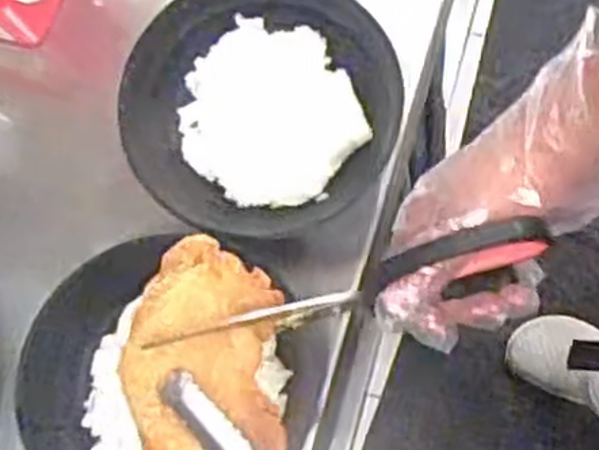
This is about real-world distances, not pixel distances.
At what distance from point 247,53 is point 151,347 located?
0.262 meters

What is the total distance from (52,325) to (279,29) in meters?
0.253

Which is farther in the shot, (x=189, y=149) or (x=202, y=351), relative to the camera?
(x=189, y=149)

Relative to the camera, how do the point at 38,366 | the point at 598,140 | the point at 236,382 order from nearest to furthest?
1. the point at 598,140
2. the point at 236,382
3. the point at 38,366

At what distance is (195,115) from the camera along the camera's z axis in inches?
27.08

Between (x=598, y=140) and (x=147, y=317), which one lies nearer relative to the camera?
(x=598, y=140)

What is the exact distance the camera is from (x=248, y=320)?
0.502 metres

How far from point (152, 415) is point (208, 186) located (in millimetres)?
212

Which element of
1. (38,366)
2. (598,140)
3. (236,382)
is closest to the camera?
(598,140)

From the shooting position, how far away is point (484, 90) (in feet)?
5.148

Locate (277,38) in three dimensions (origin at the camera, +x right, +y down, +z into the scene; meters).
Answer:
(-0.014, -0.132, 0.688)

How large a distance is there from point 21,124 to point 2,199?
6.3 centimetres

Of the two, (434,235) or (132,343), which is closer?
(434,235)

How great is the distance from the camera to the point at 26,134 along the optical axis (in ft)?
2.641

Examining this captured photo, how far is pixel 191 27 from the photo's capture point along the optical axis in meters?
0.685

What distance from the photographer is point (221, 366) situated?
498 millimetres

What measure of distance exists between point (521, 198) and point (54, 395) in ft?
1.135

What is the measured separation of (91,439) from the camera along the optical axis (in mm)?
638

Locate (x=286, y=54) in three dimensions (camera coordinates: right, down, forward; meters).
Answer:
(-0.008, -0.121, 0.689)

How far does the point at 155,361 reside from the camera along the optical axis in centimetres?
50.6

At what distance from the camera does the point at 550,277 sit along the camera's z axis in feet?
1.685

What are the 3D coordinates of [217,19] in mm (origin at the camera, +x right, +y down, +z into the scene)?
(-55, -143, 685)

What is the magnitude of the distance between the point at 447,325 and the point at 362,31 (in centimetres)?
23.8
